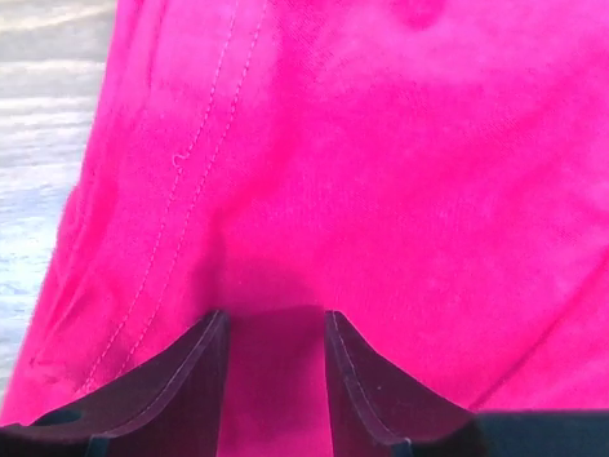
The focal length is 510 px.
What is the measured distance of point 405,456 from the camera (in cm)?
4.4

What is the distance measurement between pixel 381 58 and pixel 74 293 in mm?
115

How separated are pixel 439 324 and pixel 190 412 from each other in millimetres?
94

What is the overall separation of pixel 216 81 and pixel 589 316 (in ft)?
0.461

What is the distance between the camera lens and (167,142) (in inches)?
5.78

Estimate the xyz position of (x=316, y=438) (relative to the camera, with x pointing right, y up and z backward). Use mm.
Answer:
(4, -68, -159)

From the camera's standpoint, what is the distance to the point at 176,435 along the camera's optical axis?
0.082m

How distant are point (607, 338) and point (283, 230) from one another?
0.113 m

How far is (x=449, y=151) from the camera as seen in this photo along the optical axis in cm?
15.8

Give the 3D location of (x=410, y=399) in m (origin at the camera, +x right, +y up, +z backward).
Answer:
(0.017, -0.028, -0.081)

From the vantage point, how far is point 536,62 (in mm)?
162

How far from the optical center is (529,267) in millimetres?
164

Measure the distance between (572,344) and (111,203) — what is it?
153 mm

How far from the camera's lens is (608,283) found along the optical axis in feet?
0.547

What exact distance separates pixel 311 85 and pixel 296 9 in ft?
0.073

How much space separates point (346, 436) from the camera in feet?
0.282

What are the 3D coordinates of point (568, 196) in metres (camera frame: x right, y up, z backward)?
(0.086, 0.010, -0.165)

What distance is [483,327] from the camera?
0.531 feet
